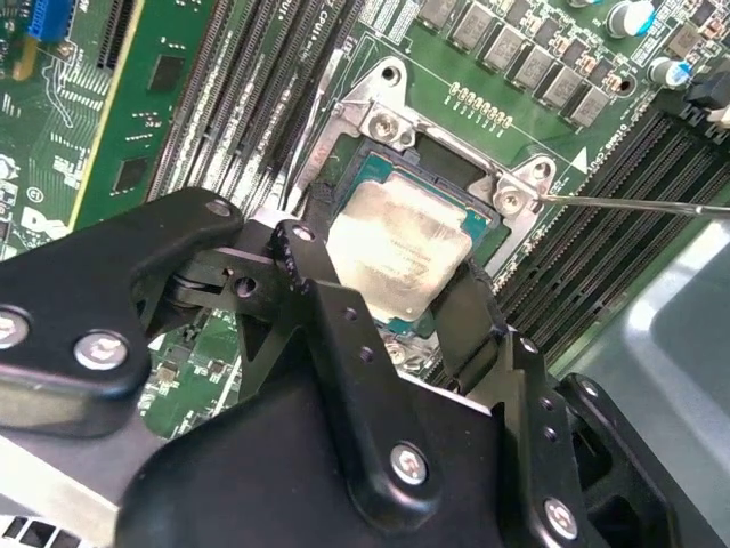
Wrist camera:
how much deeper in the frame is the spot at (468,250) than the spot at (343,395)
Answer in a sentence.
The extra depth of the spot at (468,250) over the spot at (343,395) is 7.7 centimetres.
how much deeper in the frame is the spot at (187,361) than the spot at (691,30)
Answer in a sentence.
The extra depth of the spot at (187,361) over the spot at (691,30) is 5.6 centimetres.
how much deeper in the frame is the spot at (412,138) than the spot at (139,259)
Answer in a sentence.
The extra depth of the spot at (412,138) over the spot at (139,259) is 5.9 centimetres.
